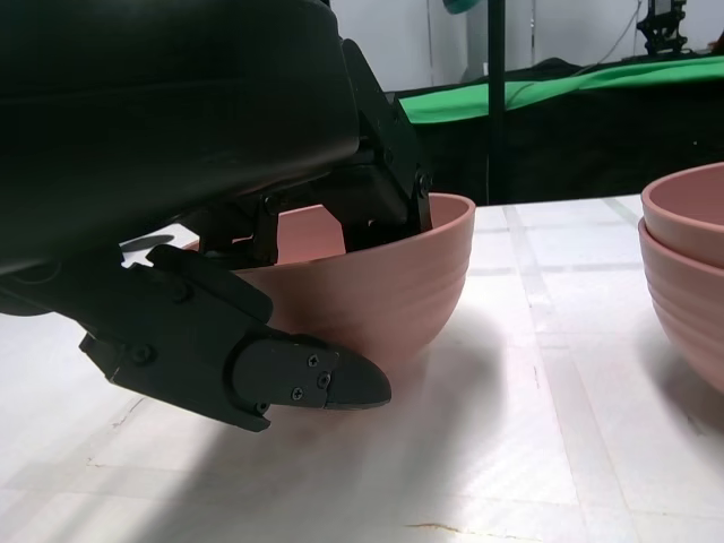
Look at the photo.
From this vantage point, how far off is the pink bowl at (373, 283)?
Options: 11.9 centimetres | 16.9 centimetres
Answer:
11.9 centimetres
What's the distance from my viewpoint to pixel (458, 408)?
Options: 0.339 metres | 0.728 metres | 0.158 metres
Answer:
0.158 metres
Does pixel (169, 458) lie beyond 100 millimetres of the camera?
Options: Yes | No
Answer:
Yes
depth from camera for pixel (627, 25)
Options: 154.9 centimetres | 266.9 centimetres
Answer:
154.9 centimetres
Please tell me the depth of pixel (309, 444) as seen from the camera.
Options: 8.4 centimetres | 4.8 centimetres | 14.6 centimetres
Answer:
14.6 centimetres
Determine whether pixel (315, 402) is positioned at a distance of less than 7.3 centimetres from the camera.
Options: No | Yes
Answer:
No
